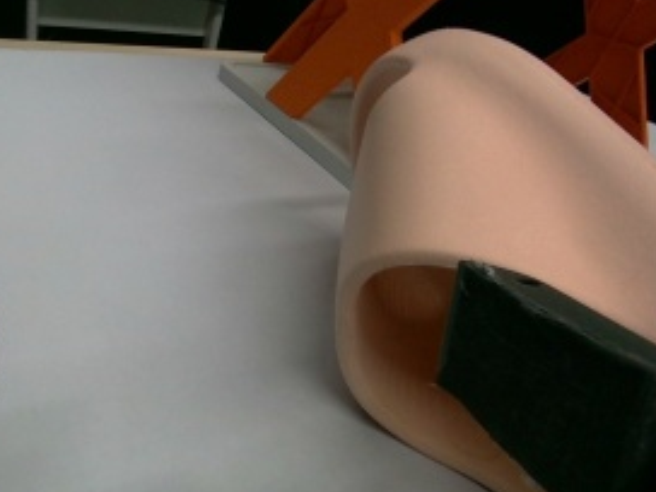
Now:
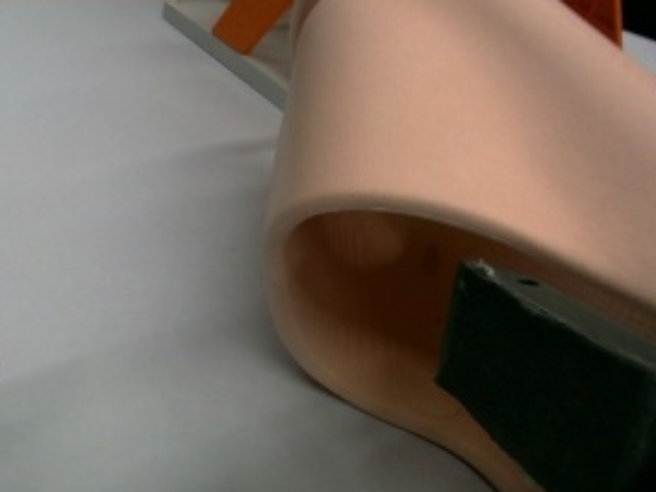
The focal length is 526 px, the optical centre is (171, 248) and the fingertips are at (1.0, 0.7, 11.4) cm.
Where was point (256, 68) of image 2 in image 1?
[307, 132]
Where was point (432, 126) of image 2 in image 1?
[487, 200]
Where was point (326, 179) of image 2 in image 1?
[398, 237]
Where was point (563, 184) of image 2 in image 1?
[597, 257]
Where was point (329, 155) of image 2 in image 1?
[404, 217]
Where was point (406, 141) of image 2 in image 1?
[465, 210]
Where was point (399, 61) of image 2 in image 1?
[458, 143]
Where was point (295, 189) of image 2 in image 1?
[373, 243]
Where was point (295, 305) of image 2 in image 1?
[360, 348]
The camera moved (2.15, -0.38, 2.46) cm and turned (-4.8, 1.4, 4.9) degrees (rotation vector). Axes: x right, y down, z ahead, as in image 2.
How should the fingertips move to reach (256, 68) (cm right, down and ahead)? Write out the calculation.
Same point in image 1: (307, 132)
Lens distortion: small
Without the rotation = (307, 132) rotated by (4.8, -1.4, -4.9) degrees = (284, 75)
Parallax in x = 284 - 256 = 28 px
Pixels from centre = 284 - 171 = 113 px
Depth = (focal length * move right - pixels from centre * move ahead) / parallax = (526 * 2.15 - 113 * 2.46) / 28 = (1130.9 - 277.98) / 28 = 852.92 / 28 = 30.5 cm
Right of the camera = (x - centre x) * depth / focal length = (256 - 171) * 30.5 / 526 = 4.9 cm
Down from the camera = (y - centre y) * depth / focal length = (68 - 248) * 30.5 / 526 = -10.4 cm
From the fingertips = (right, down, depth) - fingertips = (4.9, -10.4, 30.5) - (1.0, 0.7, 11.4) = (3.9, -11.1, 19.1) cm
Between the fingers? no
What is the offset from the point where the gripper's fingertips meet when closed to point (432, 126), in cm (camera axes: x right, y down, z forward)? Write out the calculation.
Same point in image 1: (487, 200)
Lens distortion: small
Without the rotation = (487, 200) rotated by (4.8, -1.4, -4.9) degrees = (467, 130)
Parallax in x = 467 - 432 = 35 px
Pixels from centre = 467 - 171 = 296 px
Depth = (focal length * move right - pixels from centre * move ahead) / parallax = (526 * 2.15 - 296 * 2.46) / 35 = (1130.9 - 728.16) / 35 = 402.74 / 35 = 11.5 cm
Right of the camera = (x - centre x) * depth / focal length = (432 - 171) * 11.5 / 526 = 5.7 cm
Down from the camera = (y - centre y) * depth / focal length = (126 - 248) * 11.5 / 526 = -2.7 cm
From the fingertips = (right, down, depth) - fingertips = (5.7, -2.7, 11.5) - (1.0, 0.7, 11.4) = (4.7, -3.4, 0.1) cm
Between the fingers? no
